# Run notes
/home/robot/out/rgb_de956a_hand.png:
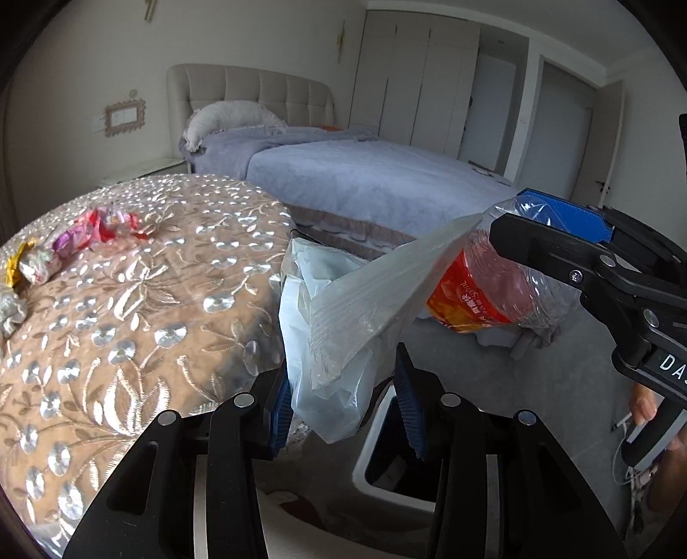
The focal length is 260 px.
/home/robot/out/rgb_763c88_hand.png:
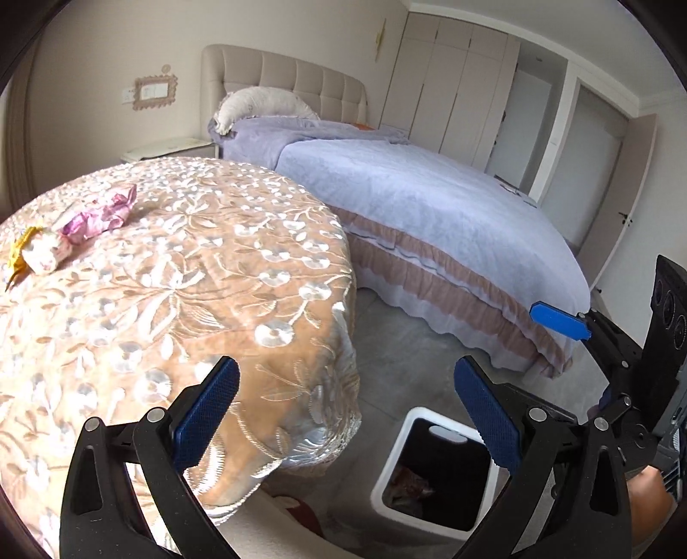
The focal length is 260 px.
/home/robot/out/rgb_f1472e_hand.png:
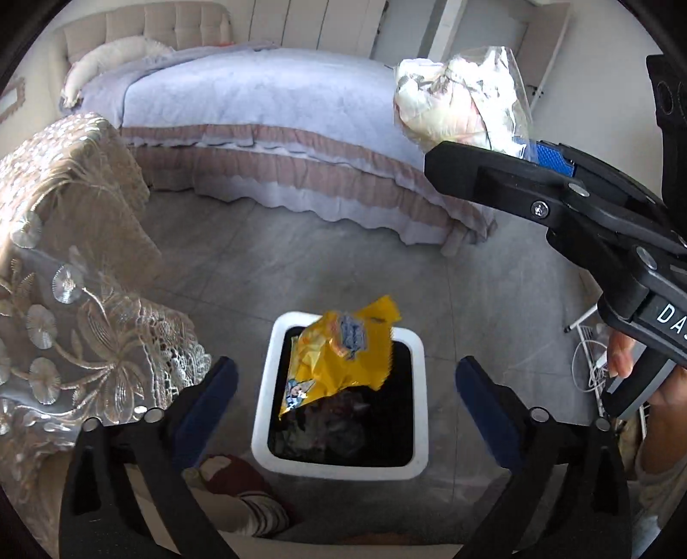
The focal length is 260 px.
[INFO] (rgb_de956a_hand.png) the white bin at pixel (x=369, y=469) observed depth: 32 centimeters.
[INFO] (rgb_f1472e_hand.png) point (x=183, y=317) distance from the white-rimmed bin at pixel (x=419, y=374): 30 centimeters.
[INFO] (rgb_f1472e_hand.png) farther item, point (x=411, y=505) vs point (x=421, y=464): Point (x=411, y=505).
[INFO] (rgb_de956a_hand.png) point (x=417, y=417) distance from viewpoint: 7 centimeters.
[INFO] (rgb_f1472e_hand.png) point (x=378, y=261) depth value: 84 centimeters.
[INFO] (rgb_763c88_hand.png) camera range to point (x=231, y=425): 11 centimeters.
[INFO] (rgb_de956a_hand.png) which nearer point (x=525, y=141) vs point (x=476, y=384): Point (x=476, y=384).
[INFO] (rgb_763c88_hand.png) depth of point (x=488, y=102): 219 centimeters.
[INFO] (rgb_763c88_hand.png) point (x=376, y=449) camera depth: 60 centimeters.
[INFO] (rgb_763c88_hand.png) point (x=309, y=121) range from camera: 145 centimeters.
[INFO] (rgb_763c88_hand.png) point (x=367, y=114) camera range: 244 centimeters.
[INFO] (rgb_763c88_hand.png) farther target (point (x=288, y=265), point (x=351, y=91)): Point (x=351, y=91).
